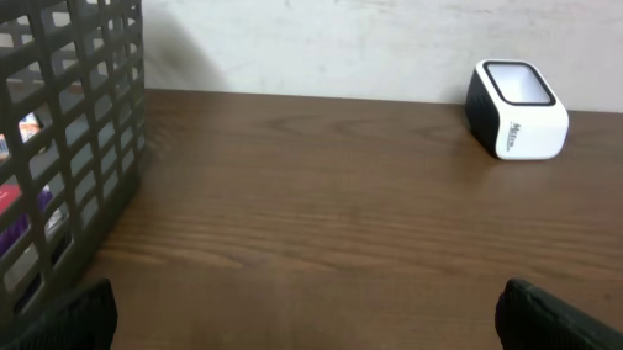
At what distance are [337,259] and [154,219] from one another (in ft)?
0.532

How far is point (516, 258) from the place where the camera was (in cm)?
34.3

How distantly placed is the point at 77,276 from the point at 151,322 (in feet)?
0.227

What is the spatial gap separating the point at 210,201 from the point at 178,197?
1.23 inches

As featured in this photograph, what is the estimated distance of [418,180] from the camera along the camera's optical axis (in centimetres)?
43.0

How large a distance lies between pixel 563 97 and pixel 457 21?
0.219m

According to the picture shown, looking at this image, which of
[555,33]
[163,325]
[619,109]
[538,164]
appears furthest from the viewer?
[619,109]

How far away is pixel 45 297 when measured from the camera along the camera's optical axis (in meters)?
0.240

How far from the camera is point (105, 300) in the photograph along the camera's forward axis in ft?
0.304

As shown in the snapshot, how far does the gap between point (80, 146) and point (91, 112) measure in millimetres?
25

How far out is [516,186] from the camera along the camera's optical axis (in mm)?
435

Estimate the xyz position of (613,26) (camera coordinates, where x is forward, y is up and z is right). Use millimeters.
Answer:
(555, 209, 424)

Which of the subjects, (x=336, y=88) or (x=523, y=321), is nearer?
(x=523, y=321)

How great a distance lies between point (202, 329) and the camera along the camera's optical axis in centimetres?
26.6

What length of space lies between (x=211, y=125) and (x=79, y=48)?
26.3 centimetres

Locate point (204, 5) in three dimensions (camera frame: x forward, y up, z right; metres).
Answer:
(0.533, 0.231, -0.146)

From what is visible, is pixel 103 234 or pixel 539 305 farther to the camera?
pixel 103 234

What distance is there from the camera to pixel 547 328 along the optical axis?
77 millimetres

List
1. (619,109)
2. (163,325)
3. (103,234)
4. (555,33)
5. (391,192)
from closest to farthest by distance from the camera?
(163,325), (103,234), (391,192), (555,33), (619,109)

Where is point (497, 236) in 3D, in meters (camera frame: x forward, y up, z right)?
(0.365, -0.055, 0.168)

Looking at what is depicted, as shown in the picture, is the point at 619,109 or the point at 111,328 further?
the point at 619,109

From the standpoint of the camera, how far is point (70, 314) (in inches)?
3.13

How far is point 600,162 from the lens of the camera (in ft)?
1.614
